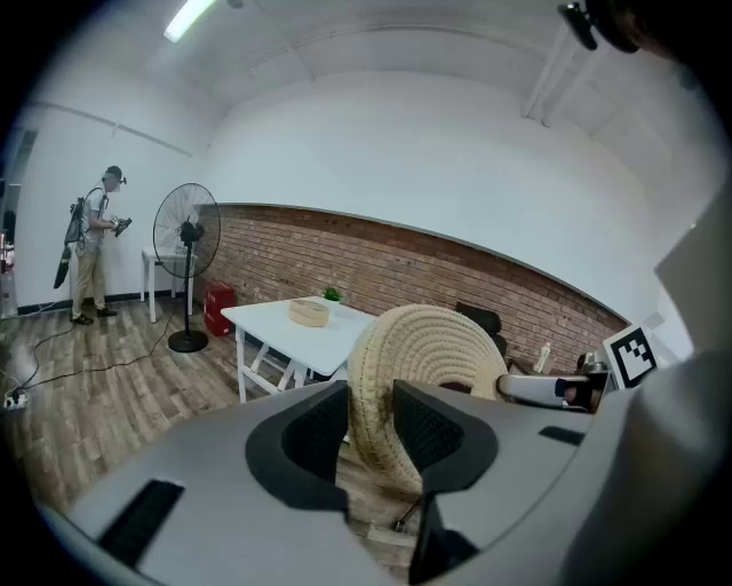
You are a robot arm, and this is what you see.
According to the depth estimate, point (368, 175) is forty-three inches from the camera.
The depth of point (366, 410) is four inches.
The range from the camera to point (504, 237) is thirty-six inches.
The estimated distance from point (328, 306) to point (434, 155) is forty-nine inches.
